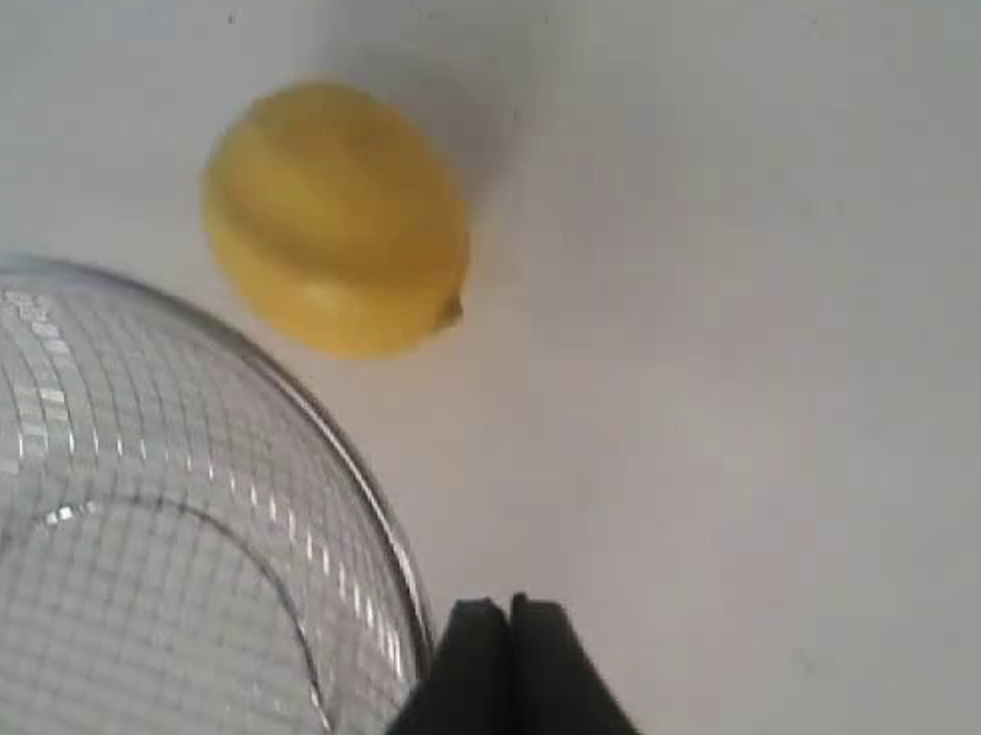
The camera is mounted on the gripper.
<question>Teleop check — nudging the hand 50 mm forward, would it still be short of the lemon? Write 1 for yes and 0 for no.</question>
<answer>1</answer>
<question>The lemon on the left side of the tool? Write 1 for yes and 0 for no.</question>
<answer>1</answer>
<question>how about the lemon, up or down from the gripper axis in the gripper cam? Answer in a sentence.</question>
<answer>The gripper, to aim squarely at the lemon, must move in the image up.</answer>
